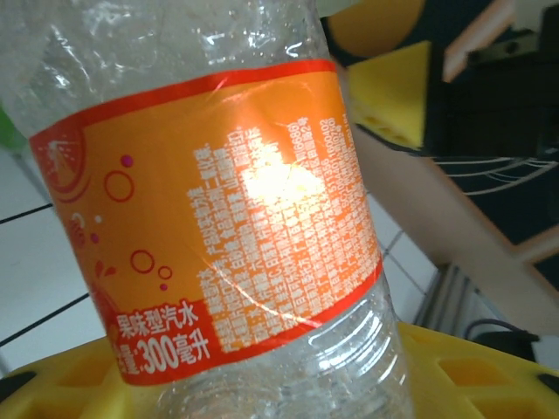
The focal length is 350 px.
the point at column 165, row 338 observed depth (m): 0.052
the point at column 359, row 59 distance from viewpoint (m): 0.668
lens-to-point at column 422, row 103 distance (m): 0.192
distance camera to the point at column 381, row 93 (m): 0.177
which nearer the point at column 491, row 165 vs the point at column 109, row 384: point at column 109, row 384
the point at column 36, row 296 depth value (m): 0.294
dist the point at column 491, row 165 to the point at column 359, row 59 (m): 0.313
